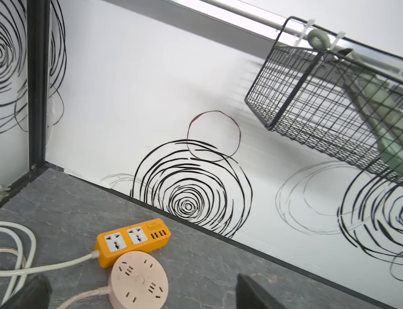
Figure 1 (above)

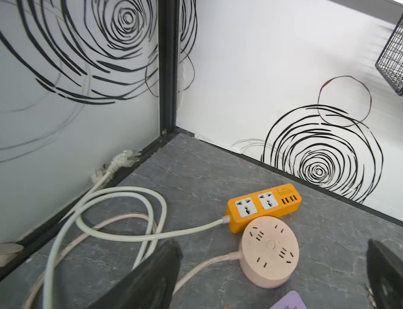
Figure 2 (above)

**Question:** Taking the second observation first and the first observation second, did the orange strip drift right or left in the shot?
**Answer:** Left

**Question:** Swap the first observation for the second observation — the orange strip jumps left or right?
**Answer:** Right

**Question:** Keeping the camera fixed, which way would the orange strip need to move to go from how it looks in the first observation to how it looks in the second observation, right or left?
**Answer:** Right

